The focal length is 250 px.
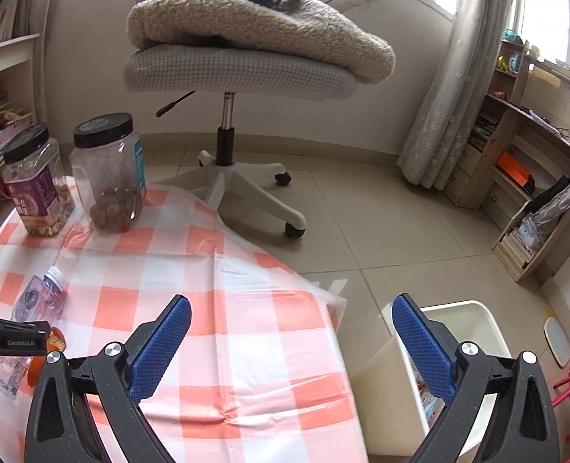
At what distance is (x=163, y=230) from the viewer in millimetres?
333

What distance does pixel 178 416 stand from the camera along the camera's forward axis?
6.42 inches

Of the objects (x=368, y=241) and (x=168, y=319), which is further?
(x=368, y=241)

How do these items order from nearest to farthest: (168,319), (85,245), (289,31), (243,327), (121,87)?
(168,319) < (243,327) < (85,245) < (289,31) < (121,87)

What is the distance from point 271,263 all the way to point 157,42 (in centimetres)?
42.8

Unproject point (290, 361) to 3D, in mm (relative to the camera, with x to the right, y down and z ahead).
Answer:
(5, 134, 230)

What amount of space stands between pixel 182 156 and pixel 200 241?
0.888 m

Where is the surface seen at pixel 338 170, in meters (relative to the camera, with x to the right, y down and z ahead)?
(0.267, -0.307, 1.196)

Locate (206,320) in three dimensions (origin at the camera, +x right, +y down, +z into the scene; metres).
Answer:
(-0.085, 0.097, 0.247)

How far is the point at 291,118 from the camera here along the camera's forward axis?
112.2cm

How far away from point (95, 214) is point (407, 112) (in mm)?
1464

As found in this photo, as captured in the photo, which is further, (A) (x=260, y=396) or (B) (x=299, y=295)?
(B) (x=299, y=295)

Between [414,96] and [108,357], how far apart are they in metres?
1.527

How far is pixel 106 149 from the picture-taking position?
24.1 centimetres

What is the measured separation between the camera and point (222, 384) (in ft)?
0.649

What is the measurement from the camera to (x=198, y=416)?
0.168 metres

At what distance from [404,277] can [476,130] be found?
3.348 ft

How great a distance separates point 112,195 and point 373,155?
4.338 feet

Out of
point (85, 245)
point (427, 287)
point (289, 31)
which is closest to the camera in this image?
point (85, 245)

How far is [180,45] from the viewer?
29.2 cm

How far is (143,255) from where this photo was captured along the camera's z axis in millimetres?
292

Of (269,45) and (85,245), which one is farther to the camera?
(269,45)

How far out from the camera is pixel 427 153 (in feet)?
3.446
